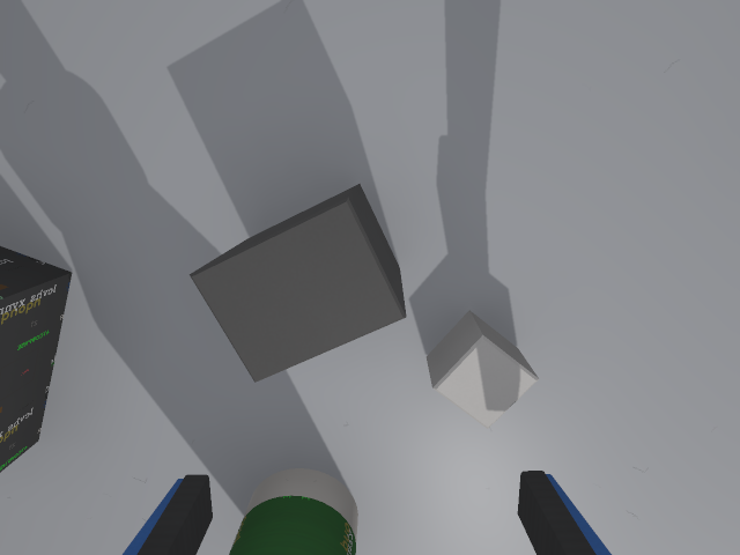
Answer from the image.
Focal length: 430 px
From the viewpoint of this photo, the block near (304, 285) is 0.104 metres away.
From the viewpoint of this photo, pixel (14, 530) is 0.193 metres away.
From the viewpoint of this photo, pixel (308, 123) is 0.141 metres away.
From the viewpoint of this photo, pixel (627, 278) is 0.152 metres away.
